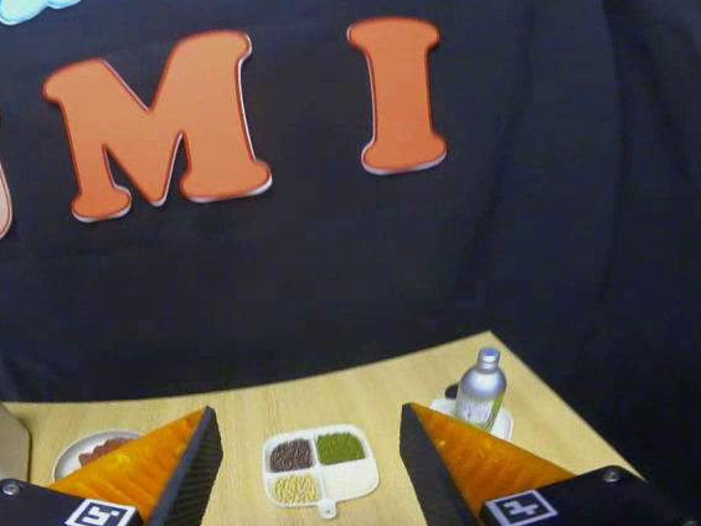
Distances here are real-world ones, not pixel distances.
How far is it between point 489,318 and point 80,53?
38.61 inches

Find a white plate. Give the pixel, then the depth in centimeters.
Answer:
[82,445], 50.2 centimeters

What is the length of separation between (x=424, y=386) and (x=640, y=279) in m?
0.510

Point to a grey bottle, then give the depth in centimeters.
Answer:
(480, 390), 42.3 centimeters

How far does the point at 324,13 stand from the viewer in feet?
1.711

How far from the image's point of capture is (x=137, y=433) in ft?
1.793

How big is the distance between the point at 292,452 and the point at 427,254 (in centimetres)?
45.2

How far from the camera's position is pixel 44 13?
415mm

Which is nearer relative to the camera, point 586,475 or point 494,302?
point 586,475

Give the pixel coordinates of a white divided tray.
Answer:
(319, 468)

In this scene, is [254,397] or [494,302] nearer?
[254,397]

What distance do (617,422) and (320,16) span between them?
114.8cm

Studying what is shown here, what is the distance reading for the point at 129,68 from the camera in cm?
50.5

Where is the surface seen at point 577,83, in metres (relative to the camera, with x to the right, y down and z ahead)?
(0.439, -0.375, 0.609)

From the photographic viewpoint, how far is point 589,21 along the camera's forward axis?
0.538m

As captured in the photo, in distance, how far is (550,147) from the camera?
26.51 inches

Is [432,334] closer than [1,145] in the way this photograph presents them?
No

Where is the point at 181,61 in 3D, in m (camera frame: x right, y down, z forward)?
(-0.254, -0.358, 0.517)

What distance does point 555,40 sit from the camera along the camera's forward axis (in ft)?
1.889

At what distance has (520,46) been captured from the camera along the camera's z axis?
1.930ft
